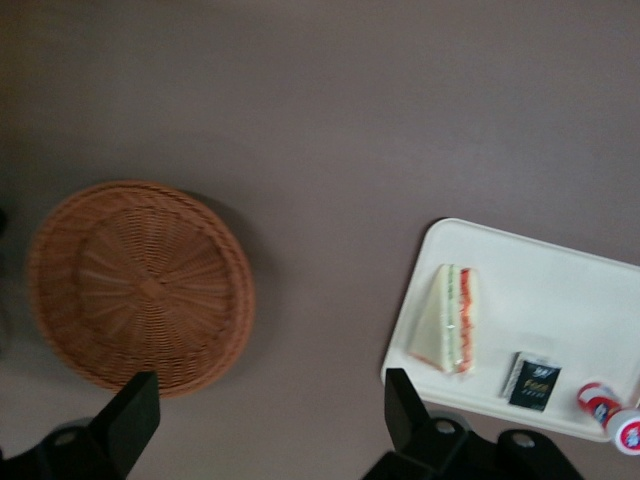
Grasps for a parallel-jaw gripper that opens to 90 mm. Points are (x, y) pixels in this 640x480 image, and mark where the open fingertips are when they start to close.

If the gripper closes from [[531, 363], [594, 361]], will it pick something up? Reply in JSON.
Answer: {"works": false, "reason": "finger_hits_object"}

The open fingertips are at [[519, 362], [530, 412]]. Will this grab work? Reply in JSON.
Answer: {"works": false, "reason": "finger_hits_object"}

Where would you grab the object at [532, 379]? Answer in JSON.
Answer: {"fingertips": [[501, 369], [562, 375]]}

